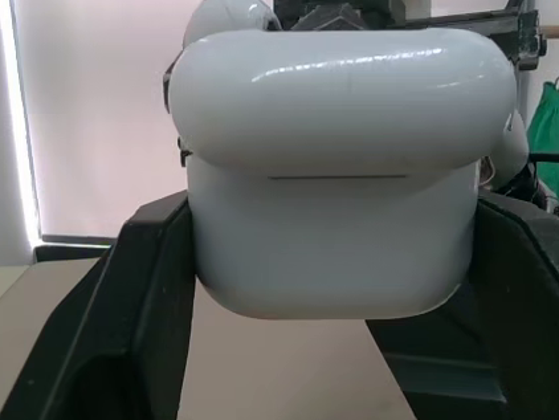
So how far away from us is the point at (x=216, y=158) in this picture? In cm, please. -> 7.9 cm
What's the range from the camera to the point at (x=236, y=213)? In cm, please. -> 8.8 cm
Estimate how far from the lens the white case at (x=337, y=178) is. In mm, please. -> 85 mm
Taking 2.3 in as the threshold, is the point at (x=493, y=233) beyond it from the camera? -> yes
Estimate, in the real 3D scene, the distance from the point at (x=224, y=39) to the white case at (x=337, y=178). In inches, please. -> 1.1 in
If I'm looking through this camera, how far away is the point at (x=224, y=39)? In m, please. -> 0.076 m
